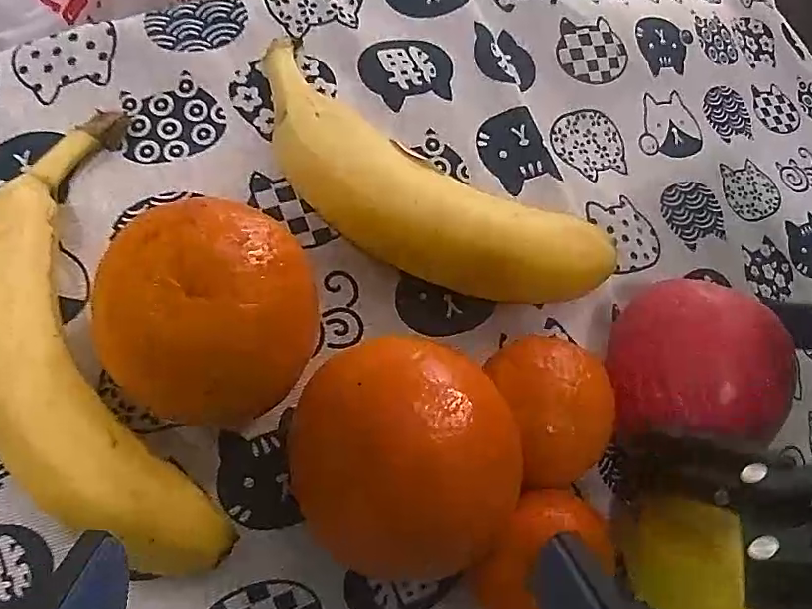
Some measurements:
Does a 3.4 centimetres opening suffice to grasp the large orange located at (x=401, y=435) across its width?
no
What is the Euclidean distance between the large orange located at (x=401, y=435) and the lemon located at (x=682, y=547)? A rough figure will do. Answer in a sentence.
They're about 10 centimetres apart.
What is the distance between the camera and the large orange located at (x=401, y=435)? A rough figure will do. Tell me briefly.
Roughly 14 centimetres from the viewpoint.
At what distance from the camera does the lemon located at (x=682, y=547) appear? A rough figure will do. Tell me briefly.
Approximately 16 centimetres.
